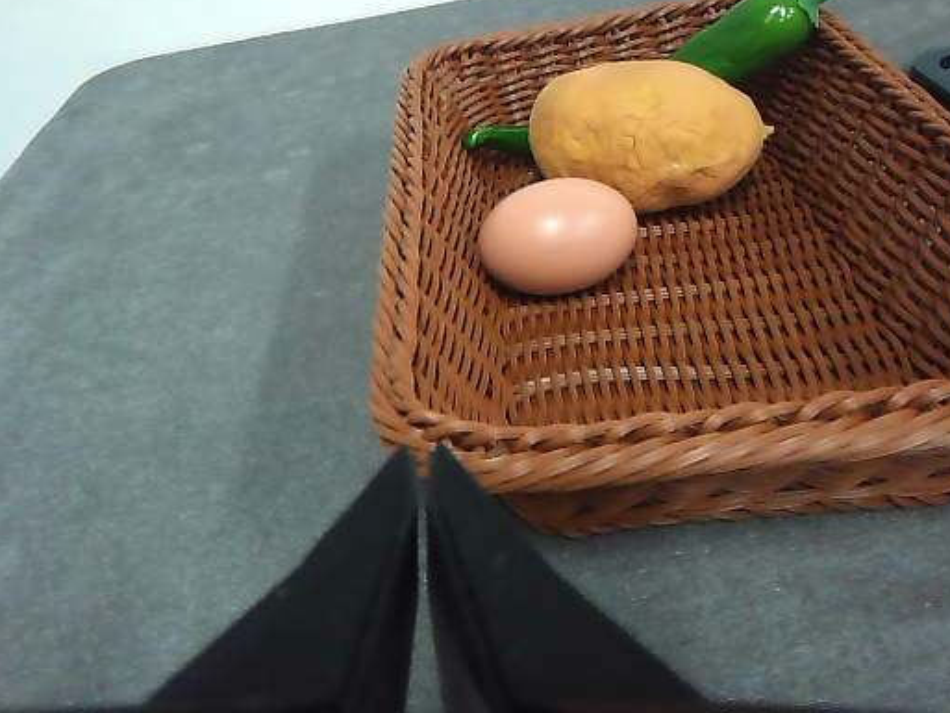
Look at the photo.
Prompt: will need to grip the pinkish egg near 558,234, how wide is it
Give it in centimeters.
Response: 5.8

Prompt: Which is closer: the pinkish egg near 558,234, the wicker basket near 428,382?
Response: wicker basket

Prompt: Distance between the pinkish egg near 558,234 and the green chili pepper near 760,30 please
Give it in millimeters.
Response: 145

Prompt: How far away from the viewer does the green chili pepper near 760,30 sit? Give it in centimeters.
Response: 36.1

